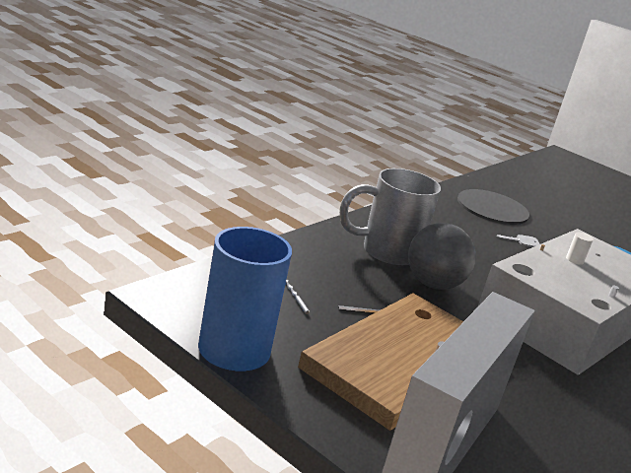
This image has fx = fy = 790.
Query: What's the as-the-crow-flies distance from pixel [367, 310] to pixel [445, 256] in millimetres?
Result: 105
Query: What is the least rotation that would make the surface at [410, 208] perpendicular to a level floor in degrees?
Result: 0
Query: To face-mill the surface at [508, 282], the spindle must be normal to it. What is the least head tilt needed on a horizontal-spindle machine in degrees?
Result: 0
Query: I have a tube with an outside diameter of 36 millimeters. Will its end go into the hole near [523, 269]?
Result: no
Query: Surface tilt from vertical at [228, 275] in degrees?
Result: 0
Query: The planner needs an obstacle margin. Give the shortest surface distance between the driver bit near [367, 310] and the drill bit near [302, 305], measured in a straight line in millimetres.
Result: 35
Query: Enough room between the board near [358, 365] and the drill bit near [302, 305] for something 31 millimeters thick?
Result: yes
